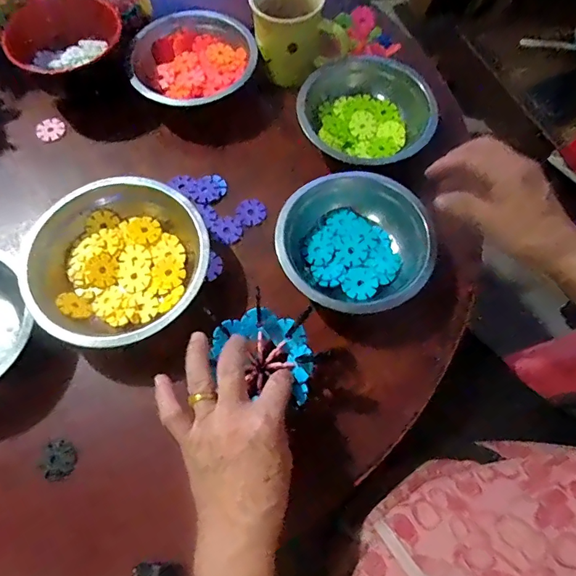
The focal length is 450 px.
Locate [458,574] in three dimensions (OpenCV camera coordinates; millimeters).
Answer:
(93, 156, 245)

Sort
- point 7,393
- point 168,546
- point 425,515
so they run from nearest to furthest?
point 425,515 < point 168,546 < point 7,393

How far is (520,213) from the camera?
13.64 inches

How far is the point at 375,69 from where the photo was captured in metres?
0.499

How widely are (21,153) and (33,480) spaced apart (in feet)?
1.129

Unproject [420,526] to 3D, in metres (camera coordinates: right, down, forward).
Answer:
(0.090, 0.162, 0.307)

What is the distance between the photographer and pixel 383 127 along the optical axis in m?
0.498

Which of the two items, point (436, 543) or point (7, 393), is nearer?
point (436, 543)

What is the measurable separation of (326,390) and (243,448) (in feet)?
0.401

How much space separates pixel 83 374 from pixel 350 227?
288 mm

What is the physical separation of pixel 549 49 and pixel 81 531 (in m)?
1.088

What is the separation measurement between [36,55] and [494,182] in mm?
511

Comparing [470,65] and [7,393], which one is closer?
[7,393]

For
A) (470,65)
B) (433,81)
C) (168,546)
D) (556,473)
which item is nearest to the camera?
(556,473)

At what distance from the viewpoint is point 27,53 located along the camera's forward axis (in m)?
0.510

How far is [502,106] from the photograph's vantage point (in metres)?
0.851

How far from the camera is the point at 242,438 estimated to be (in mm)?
304

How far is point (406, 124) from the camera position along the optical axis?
1.639 ft

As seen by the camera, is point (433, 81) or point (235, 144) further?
point (433, 81)

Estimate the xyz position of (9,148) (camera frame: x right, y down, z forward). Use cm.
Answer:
(-31.0, -15.5, 50.1)

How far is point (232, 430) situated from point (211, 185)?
0.272 metres

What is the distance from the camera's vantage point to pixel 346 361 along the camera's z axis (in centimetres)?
41.2

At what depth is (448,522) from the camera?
11.78 inches
